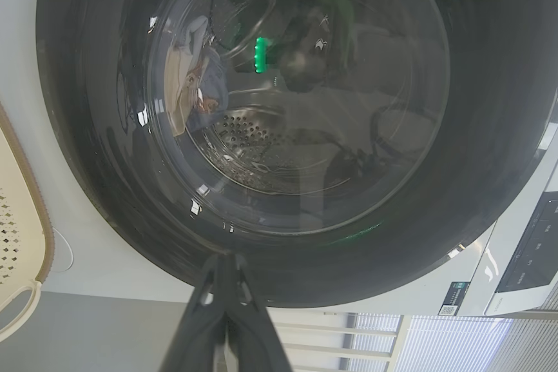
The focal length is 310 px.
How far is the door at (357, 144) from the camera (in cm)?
28.6
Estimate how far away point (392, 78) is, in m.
0.307
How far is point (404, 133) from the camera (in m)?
0.313
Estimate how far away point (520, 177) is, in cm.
26.2
